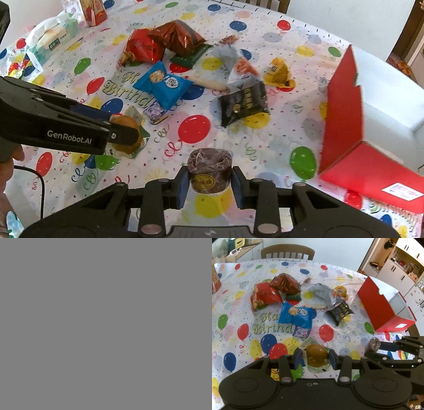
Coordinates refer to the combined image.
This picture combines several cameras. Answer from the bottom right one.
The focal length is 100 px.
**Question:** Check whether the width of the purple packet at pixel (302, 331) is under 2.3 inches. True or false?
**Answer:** true

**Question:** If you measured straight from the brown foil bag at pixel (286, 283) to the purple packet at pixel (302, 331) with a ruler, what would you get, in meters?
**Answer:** They're about 0.146 meters apart.

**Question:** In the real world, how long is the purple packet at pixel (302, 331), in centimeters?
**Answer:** I make the purple packet at pixel (302, 331) about 3.7 centimeters.

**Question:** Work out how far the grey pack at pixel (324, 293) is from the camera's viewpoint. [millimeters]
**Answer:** Approximately 294 millimeters.

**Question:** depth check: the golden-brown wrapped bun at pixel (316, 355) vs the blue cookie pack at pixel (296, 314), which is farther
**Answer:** The blue cookie pack is more distant.

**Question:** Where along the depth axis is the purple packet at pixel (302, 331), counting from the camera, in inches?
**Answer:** 9.2 inches from the camera.

